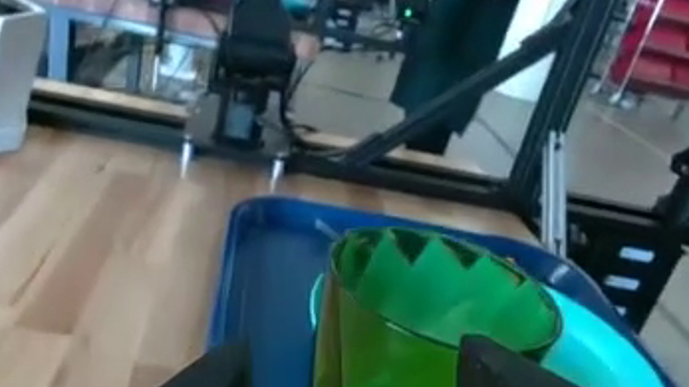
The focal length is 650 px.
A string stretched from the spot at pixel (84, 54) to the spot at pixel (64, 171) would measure 133 centimetres.
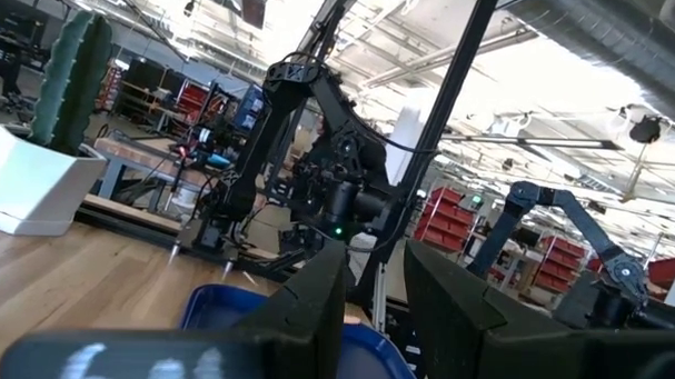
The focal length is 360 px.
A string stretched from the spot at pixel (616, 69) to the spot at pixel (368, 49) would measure 293 centimetres.
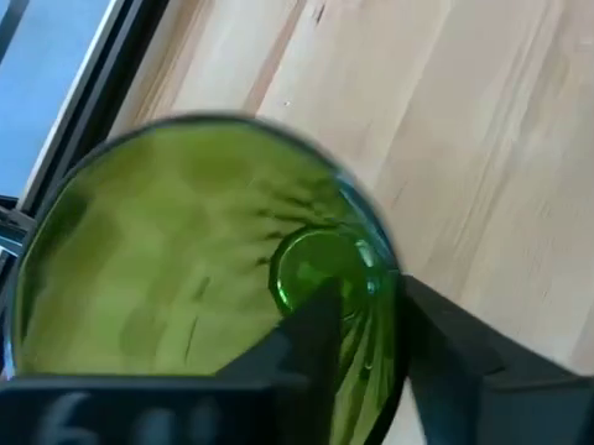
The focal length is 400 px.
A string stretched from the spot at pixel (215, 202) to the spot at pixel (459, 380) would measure 8 centimetres.
